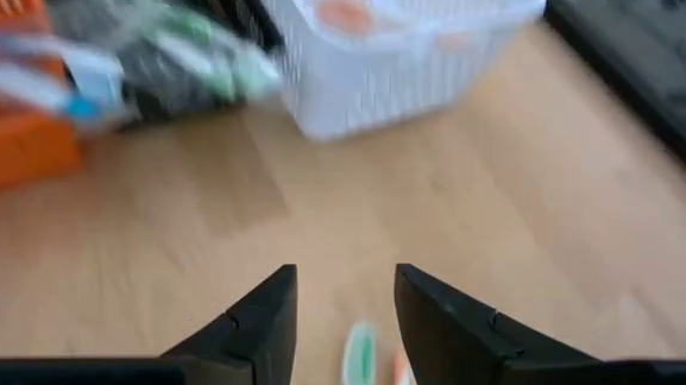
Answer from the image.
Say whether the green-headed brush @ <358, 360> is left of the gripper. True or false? False.
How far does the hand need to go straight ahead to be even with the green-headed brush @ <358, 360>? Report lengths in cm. Roughly 5.3cm.
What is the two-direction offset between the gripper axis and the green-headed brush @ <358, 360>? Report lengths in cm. Right 1.4cm, down 7.7cm.
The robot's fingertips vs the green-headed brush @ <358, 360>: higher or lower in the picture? Higher.
